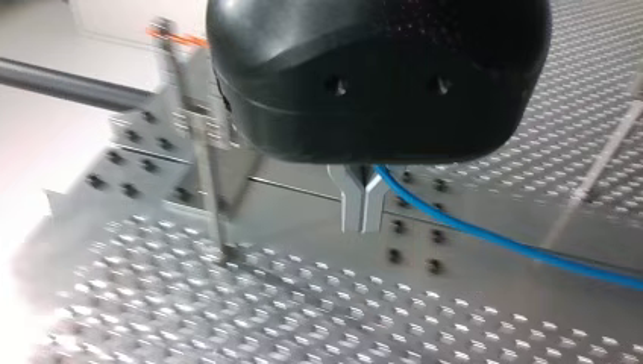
does the surface at 614,302 exceed 800 mm in distance from the camera -> No.
How far is the surface at 190,166 away from the surface at 614,302? Use millimetres. Use a full sentence. -> The direct distance between the surface at 190,166 and the surface at 614,302 works out to 344 mm.
Along the optical axis, what's the offset from the surface at 337,314 to the surface at 127,53? Use millimetres. Use a full sentence. -> The surface at 127,53 is more remote from the camera than the surface at 337,314 by 1433 mm.
